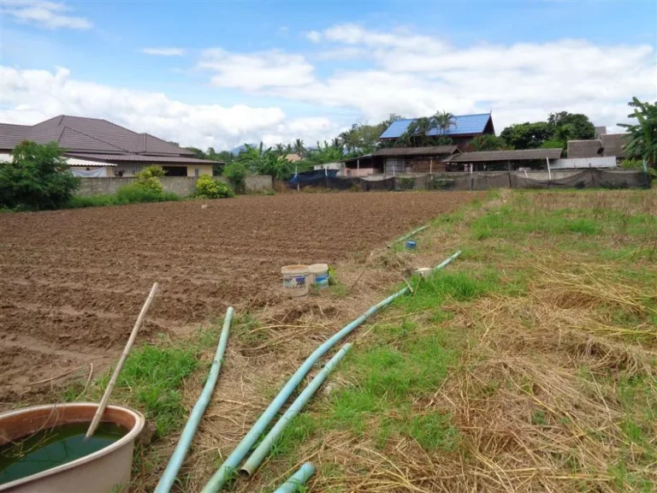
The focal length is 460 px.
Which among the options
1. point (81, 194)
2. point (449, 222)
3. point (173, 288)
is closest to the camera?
point (173, 288)

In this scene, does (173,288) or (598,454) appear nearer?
(598,454)

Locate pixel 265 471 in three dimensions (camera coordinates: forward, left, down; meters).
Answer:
(2.27, 0.31, 1.11)

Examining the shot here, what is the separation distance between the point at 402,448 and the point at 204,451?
1.04 metres

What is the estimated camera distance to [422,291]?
4.94 m

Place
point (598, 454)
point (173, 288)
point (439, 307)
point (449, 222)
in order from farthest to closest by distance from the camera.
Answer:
point (449, 222) → point (173, 288) → point (439, 307) → point (598, 454)

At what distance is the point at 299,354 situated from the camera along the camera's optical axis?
357 cm

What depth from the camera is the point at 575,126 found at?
44.2 meters

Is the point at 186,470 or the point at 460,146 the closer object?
the point at 186,470

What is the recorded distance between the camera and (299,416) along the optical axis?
2662 mm

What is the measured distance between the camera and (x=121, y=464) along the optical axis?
1970mm

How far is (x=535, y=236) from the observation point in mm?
8180

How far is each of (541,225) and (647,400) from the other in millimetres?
6976

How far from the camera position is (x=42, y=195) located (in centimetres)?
1620

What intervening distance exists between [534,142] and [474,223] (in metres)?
38.7

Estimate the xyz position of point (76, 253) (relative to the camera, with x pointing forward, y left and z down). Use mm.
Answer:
(7812, 4289, 124)

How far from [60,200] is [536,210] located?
1626 cm

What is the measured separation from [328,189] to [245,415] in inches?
1068

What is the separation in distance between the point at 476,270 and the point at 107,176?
20315 millimetres

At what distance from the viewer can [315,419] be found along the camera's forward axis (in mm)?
2639

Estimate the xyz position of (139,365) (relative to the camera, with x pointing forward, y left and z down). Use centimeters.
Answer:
(327, 135, 84)

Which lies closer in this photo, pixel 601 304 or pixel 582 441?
pixel 582 441

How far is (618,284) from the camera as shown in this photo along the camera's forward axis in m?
4.68
